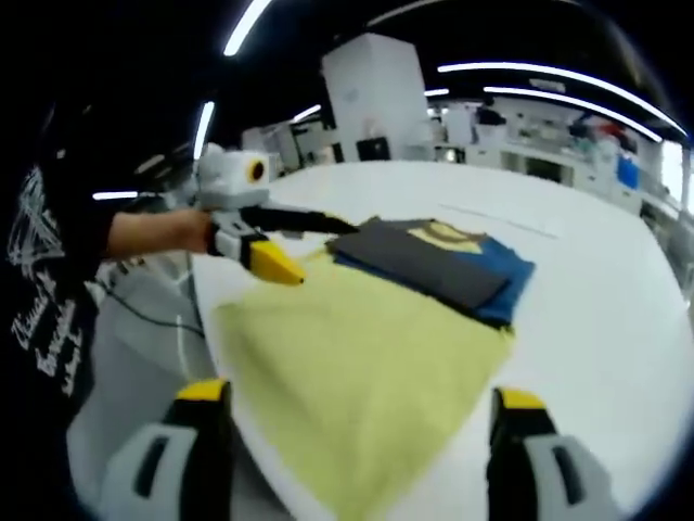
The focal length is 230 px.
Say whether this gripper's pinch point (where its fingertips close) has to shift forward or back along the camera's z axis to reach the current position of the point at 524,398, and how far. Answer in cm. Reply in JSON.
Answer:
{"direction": "back", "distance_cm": 5.5}

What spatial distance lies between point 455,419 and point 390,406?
5.9cm

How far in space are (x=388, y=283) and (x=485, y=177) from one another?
0.736 metres

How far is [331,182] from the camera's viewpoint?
1016 mm

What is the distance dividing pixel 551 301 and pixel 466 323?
0.136 m

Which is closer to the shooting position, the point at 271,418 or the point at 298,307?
the point at 271,418

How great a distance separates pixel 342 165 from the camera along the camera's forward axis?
1501mm

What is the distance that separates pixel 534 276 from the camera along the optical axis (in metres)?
0.264

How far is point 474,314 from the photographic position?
0.779 ft

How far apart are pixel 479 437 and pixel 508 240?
349mm

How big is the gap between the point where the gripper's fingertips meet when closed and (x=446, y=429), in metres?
0.092

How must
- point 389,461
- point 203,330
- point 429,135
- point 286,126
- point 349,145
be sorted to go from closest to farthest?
point 389,461 < point 203,330 < point 429,135 < point 349,145 < point 286,126

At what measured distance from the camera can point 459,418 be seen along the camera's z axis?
153mm

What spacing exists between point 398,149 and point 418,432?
3.072 meters

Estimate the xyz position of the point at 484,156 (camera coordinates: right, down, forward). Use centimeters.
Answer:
(128.4, -127.0, 179.0)

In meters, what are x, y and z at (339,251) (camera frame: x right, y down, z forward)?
(-0.030, -0.056, 0.405)

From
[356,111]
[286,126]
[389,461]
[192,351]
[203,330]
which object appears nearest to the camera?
[389,461]

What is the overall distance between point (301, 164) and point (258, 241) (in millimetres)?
6275

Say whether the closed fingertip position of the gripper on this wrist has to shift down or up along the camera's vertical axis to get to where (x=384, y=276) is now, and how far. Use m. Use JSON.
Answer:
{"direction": "up", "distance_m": 0.065}

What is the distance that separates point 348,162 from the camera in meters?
3.064

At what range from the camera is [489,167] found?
1815 millimetres

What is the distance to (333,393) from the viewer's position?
200 mm

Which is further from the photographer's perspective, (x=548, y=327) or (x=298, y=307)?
(x=298, y=307)

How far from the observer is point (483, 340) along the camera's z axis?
209mm

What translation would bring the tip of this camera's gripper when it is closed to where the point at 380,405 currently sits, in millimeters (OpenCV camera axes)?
(9, 54, 54)

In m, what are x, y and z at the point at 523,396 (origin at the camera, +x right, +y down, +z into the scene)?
(0.076, 0.052, 0.075)

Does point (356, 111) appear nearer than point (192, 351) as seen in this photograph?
No
